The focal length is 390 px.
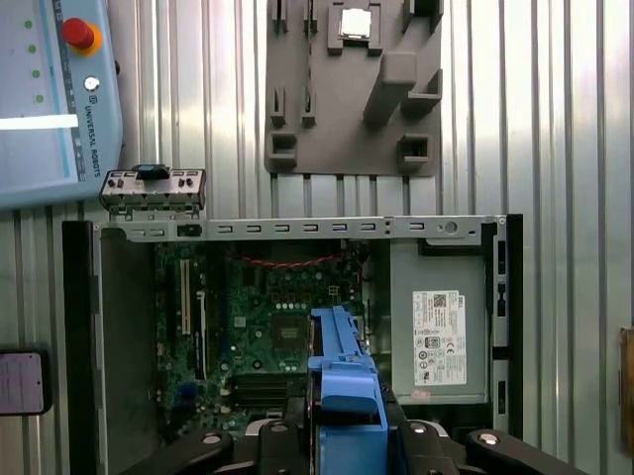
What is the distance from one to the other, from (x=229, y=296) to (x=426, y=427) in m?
0.370

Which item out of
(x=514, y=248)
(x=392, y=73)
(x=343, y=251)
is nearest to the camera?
(x=514, y=248)

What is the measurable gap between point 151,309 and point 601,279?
53.9cm

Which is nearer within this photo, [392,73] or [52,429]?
[392,73]

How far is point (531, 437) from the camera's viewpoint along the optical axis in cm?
47.8

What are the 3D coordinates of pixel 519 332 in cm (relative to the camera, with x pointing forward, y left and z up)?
(30.4, -15.8, -7.1)

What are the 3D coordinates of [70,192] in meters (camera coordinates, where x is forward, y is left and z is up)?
(0.438, 0.278, 0.056)

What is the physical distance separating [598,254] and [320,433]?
1.617 feet

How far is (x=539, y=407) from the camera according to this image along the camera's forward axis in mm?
477

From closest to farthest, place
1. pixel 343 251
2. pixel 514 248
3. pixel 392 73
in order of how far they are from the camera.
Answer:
1. pixel 514 248
2. pixel 392 73
3. pixel 343 251

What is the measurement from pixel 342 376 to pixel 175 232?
0.216 m

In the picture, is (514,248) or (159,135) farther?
(159,135)

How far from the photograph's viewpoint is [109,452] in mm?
318

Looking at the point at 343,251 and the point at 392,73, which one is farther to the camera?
the point at 343,251

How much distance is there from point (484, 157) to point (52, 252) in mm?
539

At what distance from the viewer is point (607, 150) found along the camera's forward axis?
469 mm

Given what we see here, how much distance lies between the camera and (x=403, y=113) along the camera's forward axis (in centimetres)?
46.4

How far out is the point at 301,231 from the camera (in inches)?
11.86

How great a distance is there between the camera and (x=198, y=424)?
17.90 inches

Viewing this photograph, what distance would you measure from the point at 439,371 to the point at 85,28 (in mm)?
491

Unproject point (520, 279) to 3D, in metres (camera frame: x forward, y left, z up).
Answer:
(0.304, -0.159, -0.029)

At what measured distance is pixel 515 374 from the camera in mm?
305

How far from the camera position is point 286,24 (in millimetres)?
458
